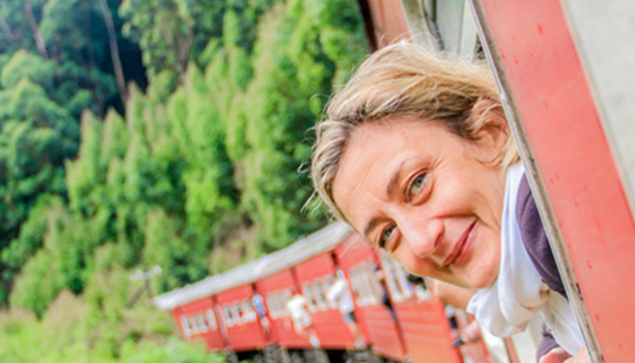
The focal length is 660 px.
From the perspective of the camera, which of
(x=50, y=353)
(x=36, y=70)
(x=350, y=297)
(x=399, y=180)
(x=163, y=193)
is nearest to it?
(x=399, y=180)

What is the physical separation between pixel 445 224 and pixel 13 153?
29802 mm

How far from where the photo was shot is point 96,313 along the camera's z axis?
21.1 metres

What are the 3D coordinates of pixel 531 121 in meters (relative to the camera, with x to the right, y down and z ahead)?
(0.20, -0.06, 0.64)

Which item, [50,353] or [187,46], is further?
[187,46]

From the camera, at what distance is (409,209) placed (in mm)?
1094

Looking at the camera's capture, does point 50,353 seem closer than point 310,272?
No

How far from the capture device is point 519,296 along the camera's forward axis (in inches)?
41.0

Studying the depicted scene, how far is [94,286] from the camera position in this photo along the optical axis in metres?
23.8

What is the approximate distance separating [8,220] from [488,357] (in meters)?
27.2

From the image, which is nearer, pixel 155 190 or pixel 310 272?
pixel 310 272

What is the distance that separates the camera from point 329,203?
135cm

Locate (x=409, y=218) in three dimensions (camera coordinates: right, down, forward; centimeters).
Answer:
(15, 6, 109)

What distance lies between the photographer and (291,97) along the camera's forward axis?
19.2 meters

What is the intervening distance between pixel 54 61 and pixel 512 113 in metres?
34.7

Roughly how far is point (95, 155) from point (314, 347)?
18470mm

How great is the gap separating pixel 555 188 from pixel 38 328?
2180 centimetres

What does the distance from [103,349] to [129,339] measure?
2.80 ft

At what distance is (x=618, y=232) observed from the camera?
19.3 inches

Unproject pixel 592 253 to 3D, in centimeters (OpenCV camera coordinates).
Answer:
(22, 6, 57)

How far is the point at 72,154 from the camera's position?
29439 mm

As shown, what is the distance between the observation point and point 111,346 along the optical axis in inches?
733

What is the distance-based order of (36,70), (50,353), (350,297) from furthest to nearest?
(36,70) > (50,353) > (350,297)
